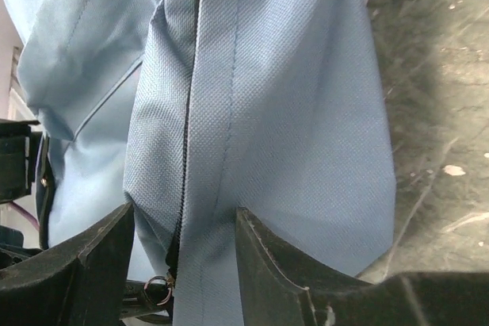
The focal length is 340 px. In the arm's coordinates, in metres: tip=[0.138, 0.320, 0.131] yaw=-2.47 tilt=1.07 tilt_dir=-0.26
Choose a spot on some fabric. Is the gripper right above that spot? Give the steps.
Fabric: at (245, 101)
Going straight down, the gripper lands at: (183, 212)
Gap right in the image ≈ 0.028 m
Gap up in the image ≈ 0.045 m
Image right, in the arm's axes = (cos(yaw), sin(yaw)) = (cos(-2.47), sin(-2.47)) = (-0.783, -0.622)
Image up, in the arm's axes = (-sin(yaw), cos(yaw)) = (0.622, -0.783)
Move = gap right × image right + gap up × image up = 0.028 × (-0.783, -0.622) + 0.045 × (0.622, -0.783) = (0.006, -0.053) m
Goal = tip + move = (0.138, 0.320) + (0.006, -0.053) = (0.144, 0.267) m
Distance to move = √(0.006² + (-0.053)²) = 0.053 m
Lined up (within 0.02 m)? 0.053 ≥ 0.02, so no
